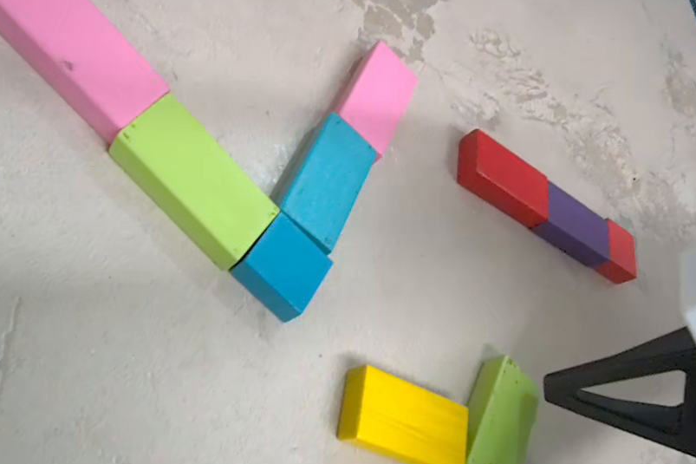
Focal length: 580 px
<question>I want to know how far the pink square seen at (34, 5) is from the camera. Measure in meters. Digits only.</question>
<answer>0.200</answer>
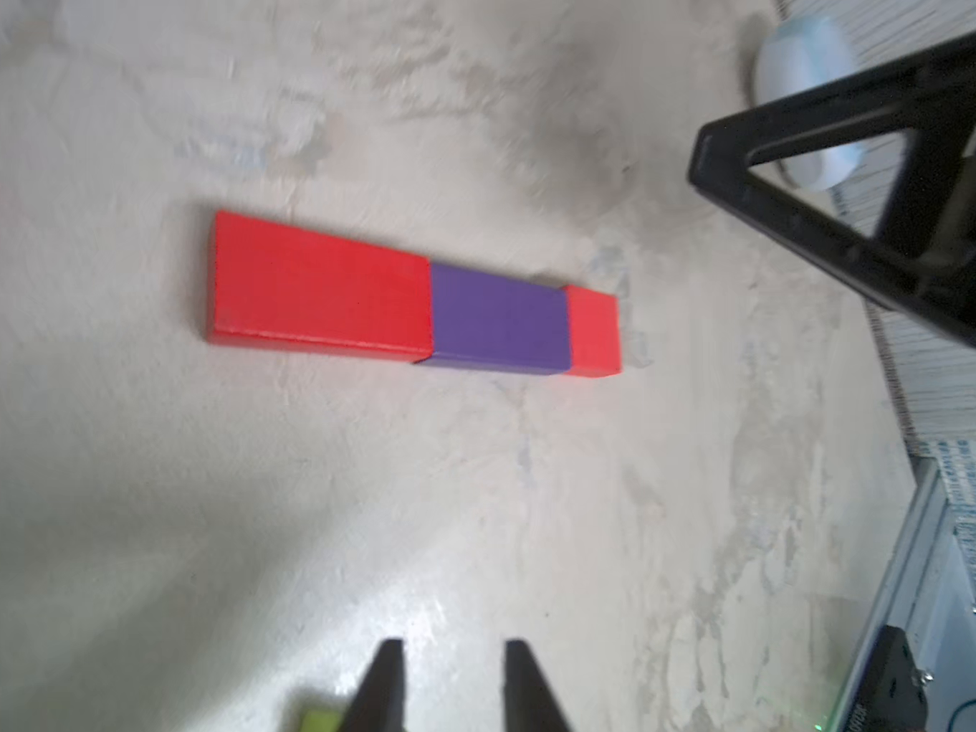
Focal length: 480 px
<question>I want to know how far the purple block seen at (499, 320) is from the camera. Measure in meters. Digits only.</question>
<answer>0.157</answer>
